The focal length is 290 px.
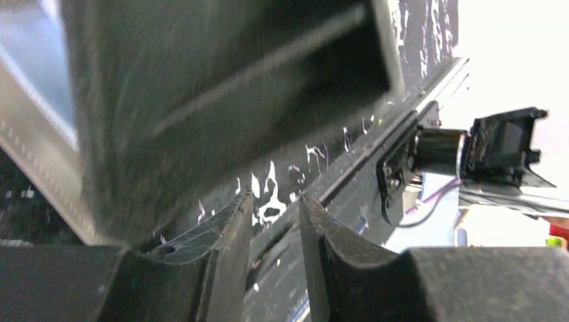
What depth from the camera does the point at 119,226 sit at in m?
0.072

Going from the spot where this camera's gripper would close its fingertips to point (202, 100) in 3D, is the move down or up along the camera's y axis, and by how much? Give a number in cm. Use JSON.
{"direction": "up", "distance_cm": 3.1}

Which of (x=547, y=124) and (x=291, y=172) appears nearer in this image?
(x=291, y=172)

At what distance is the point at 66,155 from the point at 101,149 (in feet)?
0.271

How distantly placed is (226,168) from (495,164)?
1.106 ft

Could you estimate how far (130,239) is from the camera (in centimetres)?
7.5

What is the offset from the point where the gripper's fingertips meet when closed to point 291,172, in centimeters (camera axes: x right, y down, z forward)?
(1.2, -1.1, 8.1)

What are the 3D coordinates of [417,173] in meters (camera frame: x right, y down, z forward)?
(0.196, 0.014, 0.411)

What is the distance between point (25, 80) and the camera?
110mm

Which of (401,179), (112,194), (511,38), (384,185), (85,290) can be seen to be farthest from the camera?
(511,38)

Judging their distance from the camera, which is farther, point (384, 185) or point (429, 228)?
point (429, 228)

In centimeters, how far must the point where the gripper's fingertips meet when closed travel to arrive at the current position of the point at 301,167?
9.3

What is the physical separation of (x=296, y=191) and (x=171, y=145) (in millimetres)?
179

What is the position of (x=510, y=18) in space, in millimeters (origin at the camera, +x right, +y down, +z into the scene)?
(386, -242, 478)

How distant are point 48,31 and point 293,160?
16.3cm

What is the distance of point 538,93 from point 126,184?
0.681 m

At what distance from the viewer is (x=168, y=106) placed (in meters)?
0.059

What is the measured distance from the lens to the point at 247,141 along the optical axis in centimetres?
7.2

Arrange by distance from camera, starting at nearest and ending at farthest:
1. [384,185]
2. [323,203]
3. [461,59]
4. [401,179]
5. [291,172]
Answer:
[291,172] → [323,203] → [384,185] → [401,179] → [461,59]

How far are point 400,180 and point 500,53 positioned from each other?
35.2cm

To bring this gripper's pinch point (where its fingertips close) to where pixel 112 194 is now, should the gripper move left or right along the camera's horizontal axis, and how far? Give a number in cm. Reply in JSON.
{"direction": "left", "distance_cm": 3.7}

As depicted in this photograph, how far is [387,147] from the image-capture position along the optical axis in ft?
1.168

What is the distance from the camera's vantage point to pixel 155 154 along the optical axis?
0.065 meters

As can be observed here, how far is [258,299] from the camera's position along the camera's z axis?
225 millimetres

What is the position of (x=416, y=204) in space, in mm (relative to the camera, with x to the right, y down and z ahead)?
(213, 63, 448)

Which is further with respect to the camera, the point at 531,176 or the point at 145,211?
the point at 531,176

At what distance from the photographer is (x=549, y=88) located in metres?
0.497
